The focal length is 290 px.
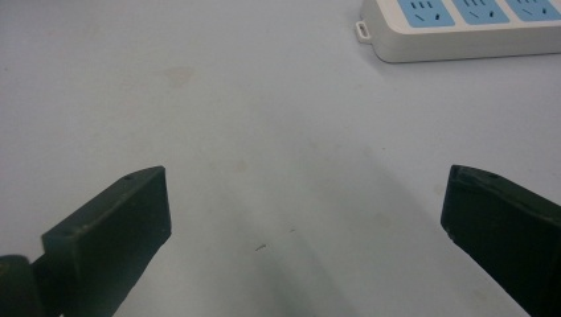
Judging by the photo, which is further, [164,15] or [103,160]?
[164,15]

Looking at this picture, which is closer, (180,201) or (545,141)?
(180,201)

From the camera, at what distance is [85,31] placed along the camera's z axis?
0.757 ft

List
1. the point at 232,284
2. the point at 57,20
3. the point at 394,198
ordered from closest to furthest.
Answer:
the point at 232,284
the point at 394,198
the point at 57,20

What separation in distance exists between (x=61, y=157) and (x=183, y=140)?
7.4cm

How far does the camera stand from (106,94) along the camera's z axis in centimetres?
20.0

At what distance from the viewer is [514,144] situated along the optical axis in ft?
0.631

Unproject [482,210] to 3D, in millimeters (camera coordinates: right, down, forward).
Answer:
(55, 14, 77)

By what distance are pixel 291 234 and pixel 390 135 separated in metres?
0.095

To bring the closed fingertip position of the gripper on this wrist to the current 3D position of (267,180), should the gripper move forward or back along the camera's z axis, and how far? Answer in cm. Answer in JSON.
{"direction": "forward", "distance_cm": 6.1}

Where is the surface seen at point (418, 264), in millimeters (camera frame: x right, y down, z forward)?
(74, 57, 153)

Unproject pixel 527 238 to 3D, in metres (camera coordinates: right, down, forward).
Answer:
(0.058, 0.019, 0.067)

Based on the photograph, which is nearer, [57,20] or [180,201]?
[180,201]

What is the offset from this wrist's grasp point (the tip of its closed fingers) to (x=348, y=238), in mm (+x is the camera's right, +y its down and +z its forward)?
(29, 38, 46)

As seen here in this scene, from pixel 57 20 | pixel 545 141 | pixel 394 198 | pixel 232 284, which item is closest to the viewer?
pixel 232 284

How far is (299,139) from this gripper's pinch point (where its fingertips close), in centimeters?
7.8

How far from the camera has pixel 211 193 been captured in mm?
168

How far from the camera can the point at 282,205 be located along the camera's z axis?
0.166 metres

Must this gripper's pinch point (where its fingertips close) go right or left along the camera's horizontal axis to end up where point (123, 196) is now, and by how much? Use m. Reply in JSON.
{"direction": "left", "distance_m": 0.048}

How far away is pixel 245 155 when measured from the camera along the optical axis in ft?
0.593

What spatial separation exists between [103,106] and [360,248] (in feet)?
0.619

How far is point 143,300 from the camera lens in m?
0.140

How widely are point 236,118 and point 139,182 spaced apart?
12.1 centimetres

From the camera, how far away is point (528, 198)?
0.228 ft

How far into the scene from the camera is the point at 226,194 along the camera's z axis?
0.168 meters

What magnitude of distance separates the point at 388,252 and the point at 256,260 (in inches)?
2.81

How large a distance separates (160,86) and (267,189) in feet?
0.363
